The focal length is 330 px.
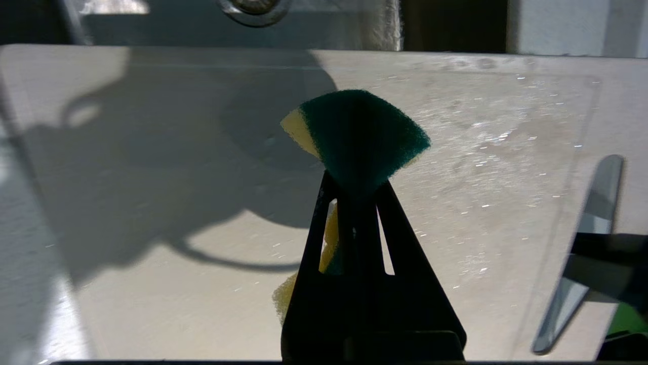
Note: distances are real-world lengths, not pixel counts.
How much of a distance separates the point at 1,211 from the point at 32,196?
2.2cm

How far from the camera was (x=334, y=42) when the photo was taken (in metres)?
0.56

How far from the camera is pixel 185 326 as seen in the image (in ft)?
1.01

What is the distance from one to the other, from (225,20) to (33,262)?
15.09 inches

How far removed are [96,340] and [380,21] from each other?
60.1 cm

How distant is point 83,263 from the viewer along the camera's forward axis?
0.908 ft

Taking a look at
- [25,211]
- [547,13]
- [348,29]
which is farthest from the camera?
[348,29]

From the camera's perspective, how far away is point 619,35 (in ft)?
1.52

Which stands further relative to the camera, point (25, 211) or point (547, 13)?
point (547, 13)

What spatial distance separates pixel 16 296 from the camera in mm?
266

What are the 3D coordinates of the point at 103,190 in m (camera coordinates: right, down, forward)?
(-0.177, 0.003, 0.260)

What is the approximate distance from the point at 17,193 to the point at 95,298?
0.11m

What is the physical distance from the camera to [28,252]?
26.2 cm

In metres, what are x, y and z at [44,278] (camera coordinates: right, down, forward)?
(-0.233, 0.075, 0.270)

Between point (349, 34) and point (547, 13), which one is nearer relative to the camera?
point (547, 13)

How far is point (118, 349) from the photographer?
0.30 meters

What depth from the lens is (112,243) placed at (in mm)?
277

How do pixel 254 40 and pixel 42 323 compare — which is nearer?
pixel 42 323

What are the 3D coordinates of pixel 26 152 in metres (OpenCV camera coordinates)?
(-0.226, -0.026, 0.247)

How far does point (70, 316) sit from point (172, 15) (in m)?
0.39

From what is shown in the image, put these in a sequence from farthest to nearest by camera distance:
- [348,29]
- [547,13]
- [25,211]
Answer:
[348,29]
[547,13]
[25,211]

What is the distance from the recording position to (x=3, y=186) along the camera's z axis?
0.808 feet

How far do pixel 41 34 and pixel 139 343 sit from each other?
0.32 m
